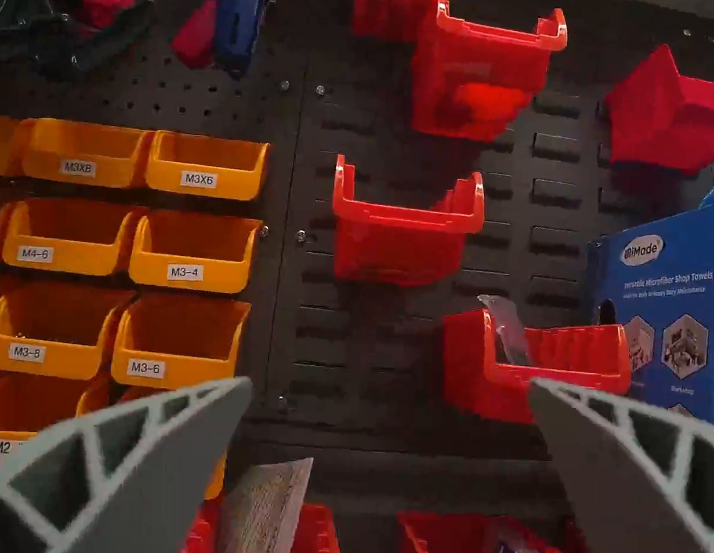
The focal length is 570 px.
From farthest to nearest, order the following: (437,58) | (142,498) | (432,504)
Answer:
(432,504) → (437,58) → (142,498)

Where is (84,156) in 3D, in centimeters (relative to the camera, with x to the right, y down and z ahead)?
(-22.0, -9.4, 44.3)

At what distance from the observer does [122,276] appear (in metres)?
0.497

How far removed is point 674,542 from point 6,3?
0.517m

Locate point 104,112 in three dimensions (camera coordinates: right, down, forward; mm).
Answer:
(-247, -158, 533)

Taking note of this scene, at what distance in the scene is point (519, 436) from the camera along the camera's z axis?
52.4cm

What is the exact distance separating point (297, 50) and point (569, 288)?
364 mm

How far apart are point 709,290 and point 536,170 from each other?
0.254 m

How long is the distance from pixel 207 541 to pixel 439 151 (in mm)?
396

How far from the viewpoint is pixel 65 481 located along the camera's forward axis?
0.091 metres

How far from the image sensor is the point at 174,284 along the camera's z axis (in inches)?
17.12

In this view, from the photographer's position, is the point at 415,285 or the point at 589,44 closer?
the point at 415,285

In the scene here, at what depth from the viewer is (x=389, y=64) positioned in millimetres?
563

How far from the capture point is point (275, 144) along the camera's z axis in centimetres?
54.0

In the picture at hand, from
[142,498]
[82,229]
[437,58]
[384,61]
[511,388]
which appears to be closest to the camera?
[142,498]

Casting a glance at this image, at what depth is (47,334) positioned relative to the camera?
471mm

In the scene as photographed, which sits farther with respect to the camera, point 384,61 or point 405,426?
point 384,61

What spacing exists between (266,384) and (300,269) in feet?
0.350

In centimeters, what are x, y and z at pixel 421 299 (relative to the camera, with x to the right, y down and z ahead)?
(6.1, 2.4, 52.9)

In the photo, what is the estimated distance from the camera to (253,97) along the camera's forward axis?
1.796ft

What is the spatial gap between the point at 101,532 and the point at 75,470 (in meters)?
0.015

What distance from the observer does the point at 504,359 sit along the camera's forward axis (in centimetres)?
38.8

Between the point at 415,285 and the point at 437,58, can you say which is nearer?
the point at 437,58
